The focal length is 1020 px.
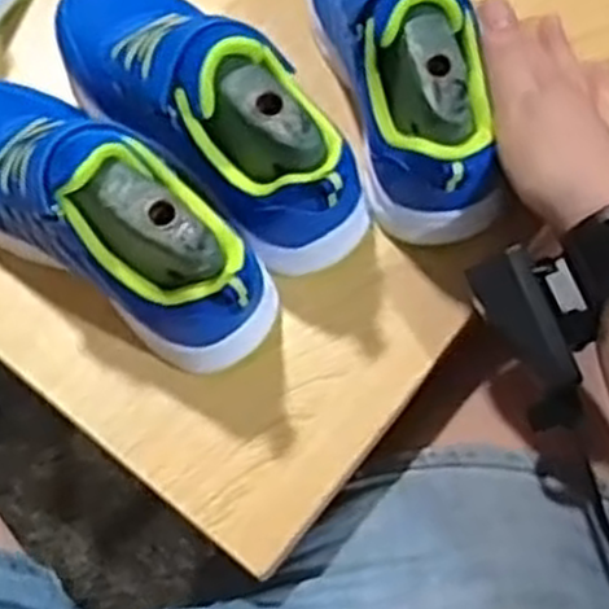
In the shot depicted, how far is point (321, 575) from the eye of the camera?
502mm

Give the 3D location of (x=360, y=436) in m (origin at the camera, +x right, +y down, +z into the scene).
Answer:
(0.027, 0.064, 0.501)

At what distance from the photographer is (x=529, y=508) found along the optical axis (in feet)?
1.623

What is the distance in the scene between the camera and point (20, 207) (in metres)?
0.481

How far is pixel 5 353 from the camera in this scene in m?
0.513

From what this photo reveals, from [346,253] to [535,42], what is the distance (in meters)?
0.163

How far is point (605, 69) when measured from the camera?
0.563 metres

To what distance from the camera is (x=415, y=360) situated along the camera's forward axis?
1.665ft

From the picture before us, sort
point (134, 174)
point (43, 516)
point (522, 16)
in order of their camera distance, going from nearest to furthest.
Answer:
point (134, 174), point (522, 16), point (43, 516)

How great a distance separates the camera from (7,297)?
0.522 m

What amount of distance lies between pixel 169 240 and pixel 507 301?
0.523ft

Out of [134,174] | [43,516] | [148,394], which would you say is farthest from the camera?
[43,516]

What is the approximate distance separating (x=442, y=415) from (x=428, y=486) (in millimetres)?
43

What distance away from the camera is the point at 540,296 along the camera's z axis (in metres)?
0.470

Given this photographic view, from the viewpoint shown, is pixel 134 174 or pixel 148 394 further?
pixel 148 394

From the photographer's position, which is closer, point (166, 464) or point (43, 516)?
point (166, 464)

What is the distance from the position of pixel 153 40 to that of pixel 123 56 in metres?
0.018

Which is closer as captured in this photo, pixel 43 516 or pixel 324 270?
pixel 324 270

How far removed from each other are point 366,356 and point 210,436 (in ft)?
0.284

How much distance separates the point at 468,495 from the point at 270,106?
0.697 feet

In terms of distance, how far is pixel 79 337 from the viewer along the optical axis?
51.5 cm

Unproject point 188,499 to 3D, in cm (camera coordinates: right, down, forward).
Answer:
(-5.5, 9.3, 48.6)

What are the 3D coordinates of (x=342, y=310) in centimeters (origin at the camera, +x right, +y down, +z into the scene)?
(1.9, 0.3, 52.0)
